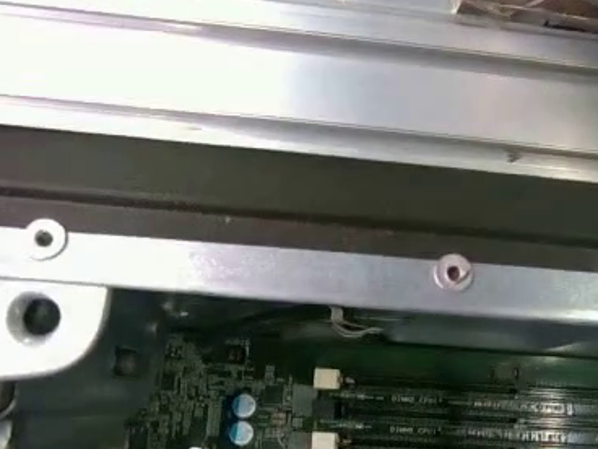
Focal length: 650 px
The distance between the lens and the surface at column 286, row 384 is 22.1cm.
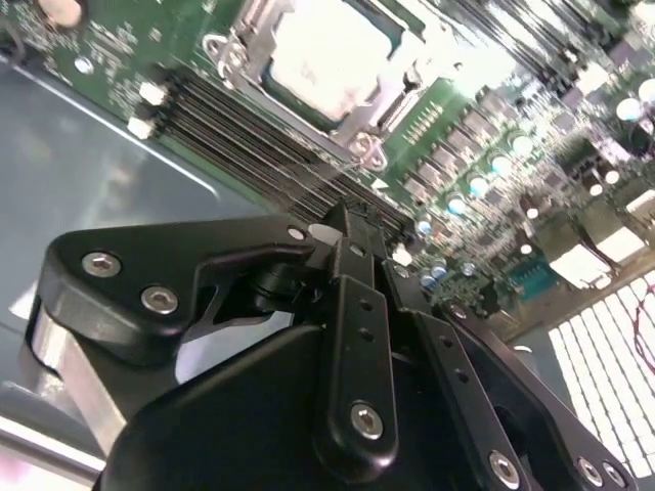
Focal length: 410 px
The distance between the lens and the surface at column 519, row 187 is 20.1cm.
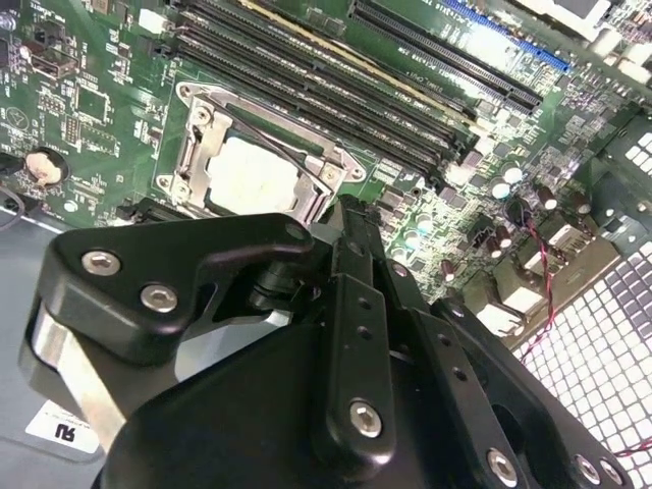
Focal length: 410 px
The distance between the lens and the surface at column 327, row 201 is 21.8cm.
